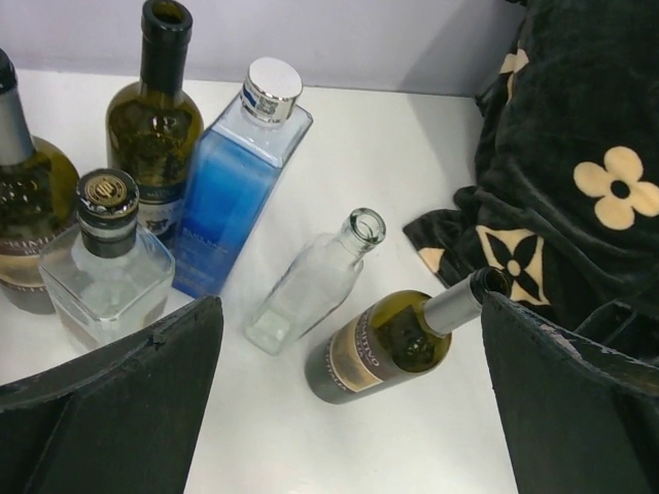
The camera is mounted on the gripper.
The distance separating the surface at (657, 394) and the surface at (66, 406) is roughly 9.2 centimetres.
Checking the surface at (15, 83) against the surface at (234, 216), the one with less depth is the surface at (15, 83).
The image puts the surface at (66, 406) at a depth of 7.1 centimetres.
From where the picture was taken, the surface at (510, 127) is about 66.2 centimetres away.
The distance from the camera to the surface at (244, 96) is 27.5 centimetres.
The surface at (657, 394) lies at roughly 6.5 centimetres from the camera.
